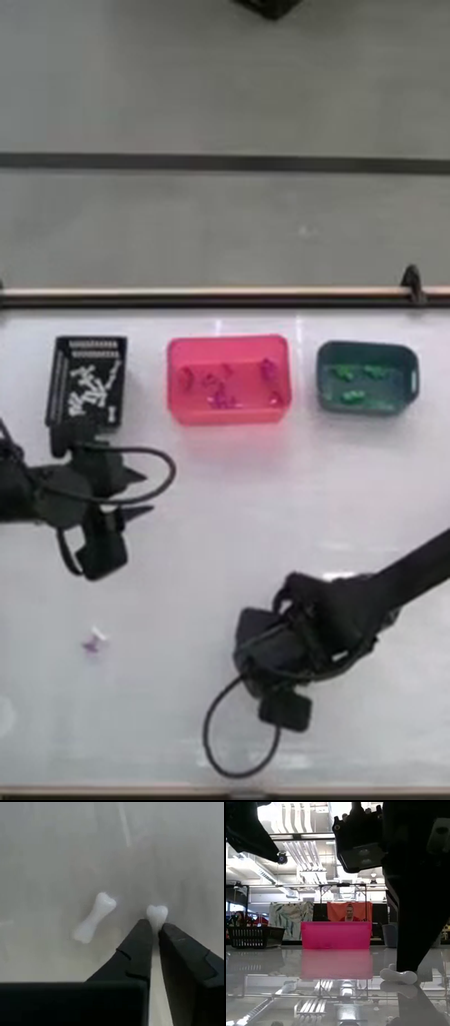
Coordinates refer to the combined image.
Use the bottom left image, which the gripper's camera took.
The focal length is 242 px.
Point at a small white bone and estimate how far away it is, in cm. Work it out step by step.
Position in the image: (156, 915)
Edges: (156, 905), (156, 935)
Span in the image = 935 - 905 = 30 px
True span ≈ 1.3 cm
Depth = focal length · true span / span in the image = 242 · 1.3 / 30 = 10.5 cm
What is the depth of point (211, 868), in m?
0.098
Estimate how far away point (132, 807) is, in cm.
9.8
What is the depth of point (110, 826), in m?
0.100
